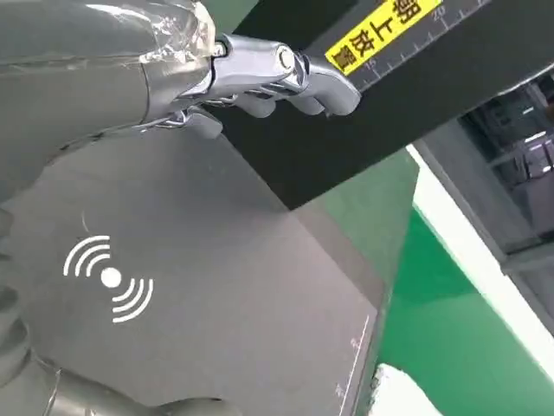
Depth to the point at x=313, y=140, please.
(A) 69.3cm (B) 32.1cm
(B)
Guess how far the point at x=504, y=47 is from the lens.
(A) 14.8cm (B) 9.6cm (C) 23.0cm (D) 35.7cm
(C)
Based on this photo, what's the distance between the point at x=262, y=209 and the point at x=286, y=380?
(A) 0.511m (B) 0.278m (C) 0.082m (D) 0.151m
(D)
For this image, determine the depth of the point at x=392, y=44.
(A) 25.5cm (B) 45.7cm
(A)
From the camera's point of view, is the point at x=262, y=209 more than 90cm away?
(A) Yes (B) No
(B)
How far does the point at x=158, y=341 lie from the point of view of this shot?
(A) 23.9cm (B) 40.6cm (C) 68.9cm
(A)
